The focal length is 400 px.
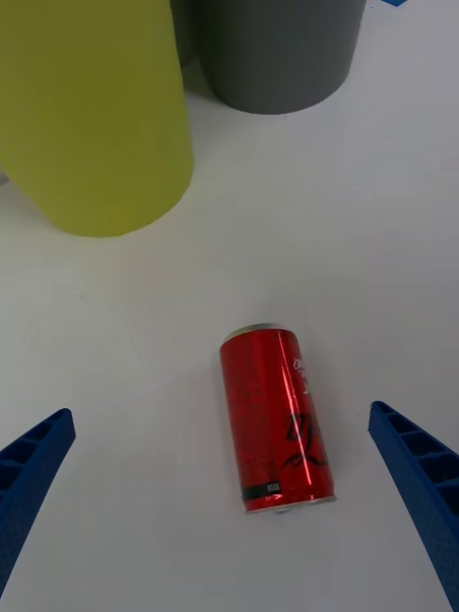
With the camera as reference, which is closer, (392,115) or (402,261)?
(402,261)

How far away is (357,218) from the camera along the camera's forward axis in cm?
33.4

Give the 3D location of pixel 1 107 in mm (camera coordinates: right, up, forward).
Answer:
(-131, 115, 226)

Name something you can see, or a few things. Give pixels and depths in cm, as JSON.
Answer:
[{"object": "small red can", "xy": [277, 418], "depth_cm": 22.4}, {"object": "light green bin", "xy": [84, 110], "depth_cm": 24.1}, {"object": "gray bin", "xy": [277, 38], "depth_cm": 32.8}]

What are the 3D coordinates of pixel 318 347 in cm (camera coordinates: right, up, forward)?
(6.4, -3.0, 28.9)

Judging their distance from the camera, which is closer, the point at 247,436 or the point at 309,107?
the point at 247,436

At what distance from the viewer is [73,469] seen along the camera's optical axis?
27.2cm

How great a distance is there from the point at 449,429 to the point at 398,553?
80 mm

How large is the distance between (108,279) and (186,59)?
0.282 metres

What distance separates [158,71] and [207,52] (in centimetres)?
14.3

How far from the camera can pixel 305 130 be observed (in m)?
0.387

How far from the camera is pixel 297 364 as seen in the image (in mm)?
246

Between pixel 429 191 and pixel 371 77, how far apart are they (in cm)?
15.6

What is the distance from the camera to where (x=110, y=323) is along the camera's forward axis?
1.055 ft

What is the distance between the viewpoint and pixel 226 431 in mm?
269

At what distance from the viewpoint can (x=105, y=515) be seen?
10.03 inches

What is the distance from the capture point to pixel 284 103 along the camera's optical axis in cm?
38.6

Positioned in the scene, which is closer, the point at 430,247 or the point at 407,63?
the point at 430,247
